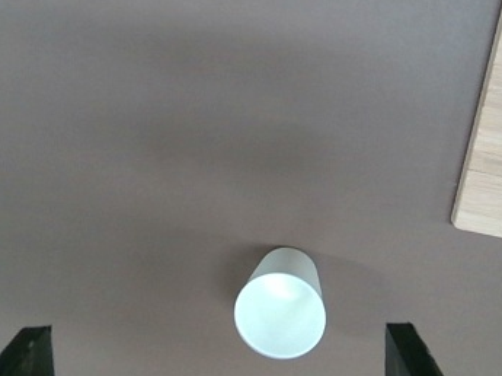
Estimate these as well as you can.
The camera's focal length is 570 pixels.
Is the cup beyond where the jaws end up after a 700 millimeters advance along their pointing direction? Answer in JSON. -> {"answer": false}
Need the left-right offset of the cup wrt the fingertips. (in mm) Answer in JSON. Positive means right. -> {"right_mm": 33}
